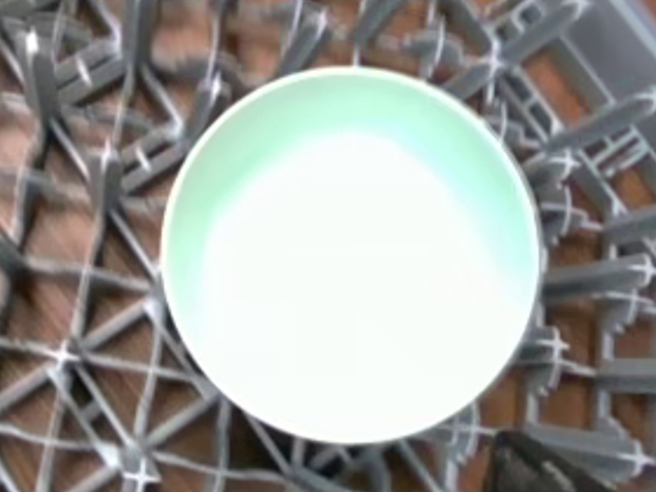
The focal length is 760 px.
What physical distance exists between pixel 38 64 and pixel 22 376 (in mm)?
139

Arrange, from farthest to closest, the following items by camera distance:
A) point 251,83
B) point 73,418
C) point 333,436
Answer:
point 251,83 > point 73,418 > point 333,436

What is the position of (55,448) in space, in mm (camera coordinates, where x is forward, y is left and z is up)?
(324, 120, -89)

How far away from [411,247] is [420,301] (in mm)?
18

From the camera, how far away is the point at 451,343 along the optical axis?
25.6cm

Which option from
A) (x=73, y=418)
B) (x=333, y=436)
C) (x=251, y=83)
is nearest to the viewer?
(x=333, y=436)

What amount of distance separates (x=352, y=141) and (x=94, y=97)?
6.37 inches

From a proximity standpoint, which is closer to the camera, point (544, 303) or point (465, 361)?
point (465, 361)

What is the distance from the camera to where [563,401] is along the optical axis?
0.404 m

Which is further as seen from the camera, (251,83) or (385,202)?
(251,83)

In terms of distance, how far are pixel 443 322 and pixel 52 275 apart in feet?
0.605

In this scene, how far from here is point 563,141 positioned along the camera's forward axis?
0.398 meters

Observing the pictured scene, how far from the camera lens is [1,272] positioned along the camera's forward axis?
331mm

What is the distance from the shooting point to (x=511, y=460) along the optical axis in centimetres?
9.4

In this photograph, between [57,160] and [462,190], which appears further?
[57,160]

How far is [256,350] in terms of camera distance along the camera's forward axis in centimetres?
24.5

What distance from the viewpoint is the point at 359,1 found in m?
0.401

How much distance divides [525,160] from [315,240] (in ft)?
0.624

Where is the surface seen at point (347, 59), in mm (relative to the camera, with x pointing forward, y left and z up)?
(396, -9, 97)

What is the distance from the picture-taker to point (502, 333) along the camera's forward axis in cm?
25.3

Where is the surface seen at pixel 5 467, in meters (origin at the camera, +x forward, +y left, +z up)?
(0.320, 0.140, -0.097)

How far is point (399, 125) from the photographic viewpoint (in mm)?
257
